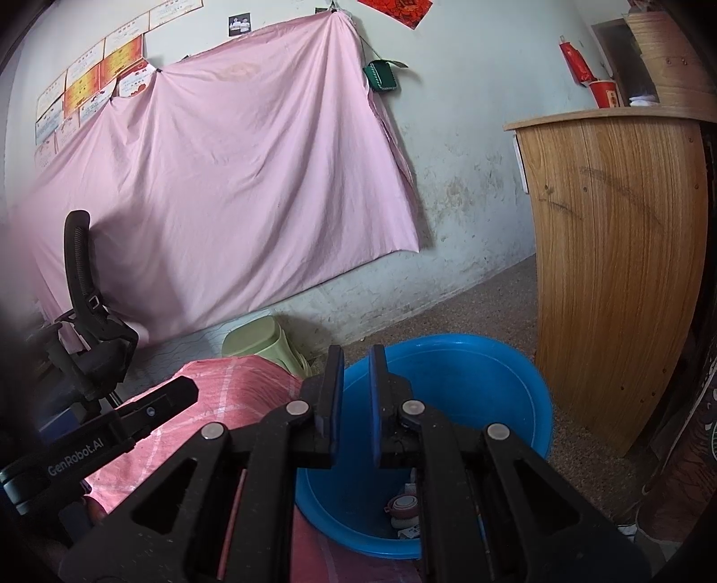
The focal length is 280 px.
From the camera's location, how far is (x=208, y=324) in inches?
40.82

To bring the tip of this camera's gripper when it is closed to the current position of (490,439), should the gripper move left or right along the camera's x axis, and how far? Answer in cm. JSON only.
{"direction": "right", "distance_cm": 3.8}

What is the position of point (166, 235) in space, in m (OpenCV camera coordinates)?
(-0.744, -0.200, 0.898)

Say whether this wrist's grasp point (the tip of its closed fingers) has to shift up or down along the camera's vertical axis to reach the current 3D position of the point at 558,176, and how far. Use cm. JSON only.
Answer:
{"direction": "up", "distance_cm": 23.9}

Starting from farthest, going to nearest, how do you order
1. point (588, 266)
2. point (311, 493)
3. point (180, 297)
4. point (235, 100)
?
point (180, 297) > point (235, 100) > point (588, 266) > point (311, 493)

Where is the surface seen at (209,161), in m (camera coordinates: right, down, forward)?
(-0.557, -0.480, 0.876)

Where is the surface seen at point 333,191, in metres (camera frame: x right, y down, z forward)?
(-0.077, -0.362, 1.009)

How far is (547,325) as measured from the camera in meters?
0.55

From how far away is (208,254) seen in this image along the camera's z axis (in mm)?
962

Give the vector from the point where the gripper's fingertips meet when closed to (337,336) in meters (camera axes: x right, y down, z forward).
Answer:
(-0.077, 0.194, 1.115)

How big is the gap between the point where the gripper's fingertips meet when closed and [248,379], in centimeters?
26.5

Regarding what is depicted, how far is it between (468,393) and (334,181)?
89.7 centimetres

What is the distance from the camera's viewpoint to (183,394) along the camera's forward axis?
133 mm

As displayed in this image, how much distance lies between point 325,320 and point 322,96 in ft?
3.12

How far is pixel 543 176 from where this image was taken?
0.41 m

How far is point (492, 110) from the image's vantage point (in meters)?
1.11

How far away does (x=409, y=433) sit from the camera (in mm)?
73

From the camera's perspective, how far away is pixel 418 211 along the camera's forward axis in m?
1.17

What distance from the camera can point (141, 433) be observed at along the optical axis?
9.5cm

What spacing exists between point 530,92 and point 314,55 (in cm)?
133.5

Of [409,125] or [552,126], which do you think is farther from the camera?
[409,125]

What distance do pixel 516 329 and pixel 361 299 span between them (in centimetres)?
68.1

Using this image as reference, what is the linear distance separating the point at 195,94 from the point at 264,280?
84.2 centimetres

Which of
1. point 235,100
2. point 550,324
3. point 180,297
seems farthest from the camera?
point 180,297

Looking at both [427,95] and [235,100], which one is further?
[427,95]

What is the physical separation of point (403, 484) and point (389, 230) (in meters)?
0.94

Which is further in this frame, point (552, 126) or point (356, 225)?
point (356, 225)
